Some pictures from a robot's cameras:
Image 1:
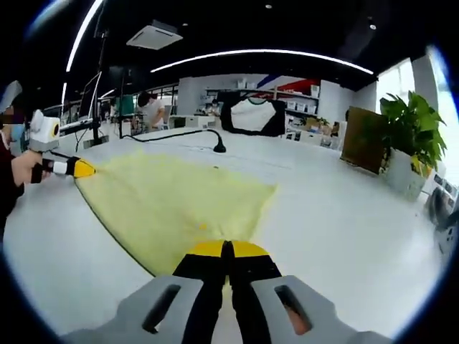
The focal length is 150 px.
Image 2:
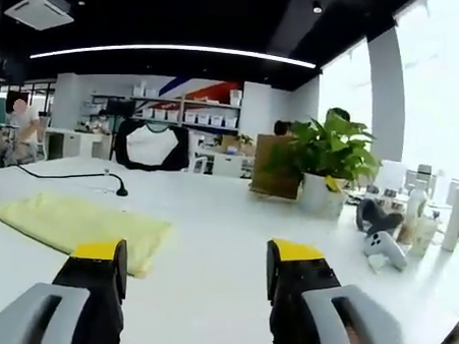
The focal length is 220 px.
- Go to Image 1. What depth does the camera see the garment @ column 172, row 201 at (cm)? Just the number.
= 17.8
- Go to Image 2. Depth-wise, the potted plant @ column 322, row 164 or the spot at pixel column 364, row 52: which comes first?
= potted plant @ column 322, row 164
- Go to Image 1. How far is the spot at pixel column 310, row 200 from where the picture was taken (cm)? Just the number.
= 21.2
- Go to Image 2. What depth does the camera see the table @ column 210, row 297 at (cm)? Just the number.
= 25.6
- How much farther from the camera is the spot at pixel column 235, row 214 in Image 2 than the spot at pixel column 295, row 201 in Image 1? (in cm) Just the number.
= 41.2
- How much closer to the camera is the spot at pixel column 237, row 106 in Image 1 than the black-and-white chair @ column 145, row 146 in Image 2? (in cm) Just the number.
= 17.4
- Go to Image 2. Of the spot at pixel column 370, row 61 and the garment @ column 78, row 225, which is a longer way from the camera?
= spot at pixel column 370, row 61
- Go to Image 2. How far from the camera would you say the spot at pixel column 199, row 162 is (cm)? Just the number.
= 295.6
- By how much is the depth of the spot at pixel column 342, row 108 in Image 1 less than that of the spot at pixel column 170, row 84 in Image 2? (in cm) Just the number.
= 158.2
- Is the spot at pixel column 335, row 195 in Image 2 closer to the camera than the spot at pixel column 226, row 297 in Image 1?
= No
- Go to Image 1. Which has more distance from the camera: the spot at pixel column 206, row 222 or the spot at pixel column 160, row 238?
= spot at pixel column 206, row 222
